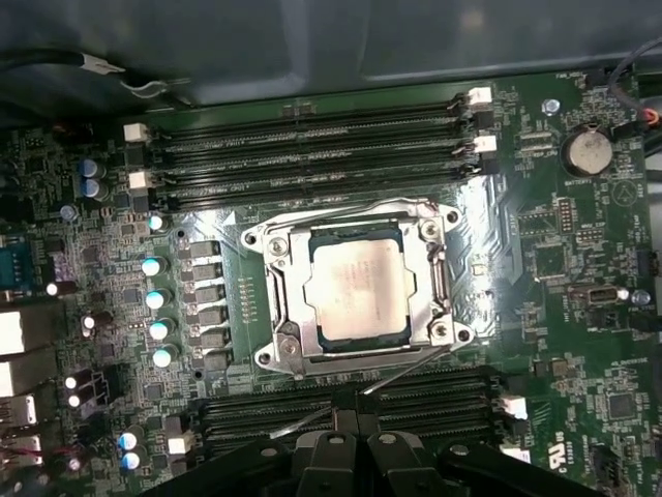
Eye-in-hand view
What is the depth value of the green motherboard at pixel (538,312)?
19.7 cm
What's the length of the vector from the green motherboard at pixel (538,312) to the cpu at pixel (356,290)?
9.0 cm
Report the depth value at the cpu at pixel (356,290).
18.6 cm
How far off is the spot at (297,71) from the spot at (314,386)?
14.2 cm
What distance separates the spot at (369,162) from the camera?
19.1 cm
What's the z-distance of the spot at (314,386) from the camera?
19.4 cm
